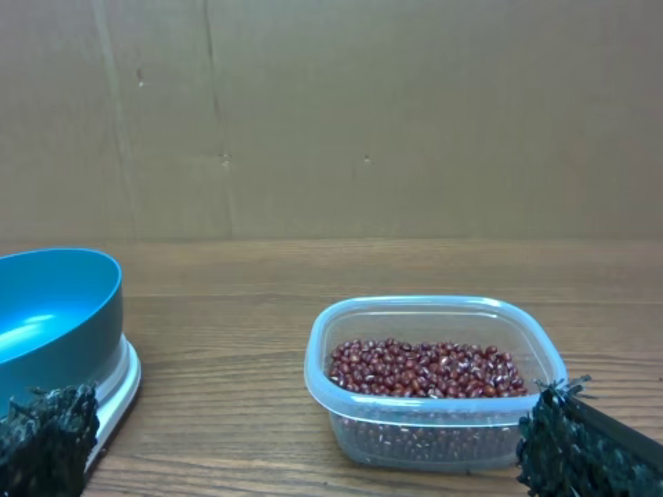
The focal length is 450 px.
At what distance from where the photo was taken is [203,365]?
0.395 metres

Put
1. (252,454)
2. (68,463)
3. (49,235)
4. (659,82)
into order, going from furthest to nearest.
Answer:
(49,235)
(659,82)
(252,454)
(68,463)

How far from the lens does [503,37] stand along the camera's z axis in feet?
1.730

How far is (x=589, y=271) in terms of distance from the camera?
52.9 centimetres

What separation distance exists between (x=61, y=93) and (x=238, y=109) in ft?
0.786

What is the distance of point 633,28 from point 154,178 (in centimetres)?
62.3

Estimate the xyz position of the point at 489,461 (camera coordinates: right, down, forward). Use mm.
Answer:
(98, 133, 282)

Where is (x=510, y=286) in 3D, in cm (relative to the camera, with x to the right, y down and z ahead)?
(19.7, 4.2, 50.2)

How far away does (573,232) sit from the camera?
24.58 inches

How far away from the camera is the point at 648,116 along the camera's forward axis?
0.557 metres

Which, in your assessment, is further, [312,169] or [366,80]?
[312,169]

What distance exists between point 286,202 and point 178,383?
0.316 metres

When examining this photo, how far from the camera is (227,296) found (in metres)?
0.502

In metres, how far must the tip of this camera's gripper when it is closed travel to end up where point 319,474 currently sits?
0.229

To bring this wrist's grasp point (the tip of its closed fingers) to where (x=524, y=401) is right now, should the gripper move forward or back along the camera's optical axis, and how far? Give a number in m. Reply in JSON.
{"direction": "forward", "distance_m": 0.154}

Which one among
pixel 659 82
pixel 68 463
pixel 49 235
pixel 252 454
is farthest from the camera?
pixel 49 235

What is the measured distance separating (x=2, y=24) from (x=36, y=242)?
0.990ft

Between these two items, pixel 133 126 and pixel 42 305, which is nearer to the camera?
pixel 42 305

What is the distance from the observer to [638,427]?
0.320m

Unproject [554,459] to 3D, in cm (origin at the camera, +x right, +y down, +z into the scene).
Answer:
(4.3, 4.1, 8.8)

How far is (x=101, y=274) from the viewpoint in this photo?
0.363m

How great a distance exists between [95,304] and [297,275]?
23.1 centimetres

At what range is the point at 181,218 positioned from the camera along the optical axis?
2.116 ft

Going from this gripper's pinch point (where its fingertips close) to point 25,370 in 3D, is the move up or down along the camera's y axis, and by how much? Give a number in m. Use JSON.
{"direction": "down", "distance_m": 0.036}

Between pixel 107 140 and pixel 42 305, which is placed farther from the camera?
pixel 107 140

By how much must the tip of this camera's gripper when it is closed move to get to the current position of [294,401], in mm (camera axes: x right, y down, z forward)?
(-26, 86, 258)

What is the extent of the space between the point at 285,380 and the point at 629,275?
1.345ft
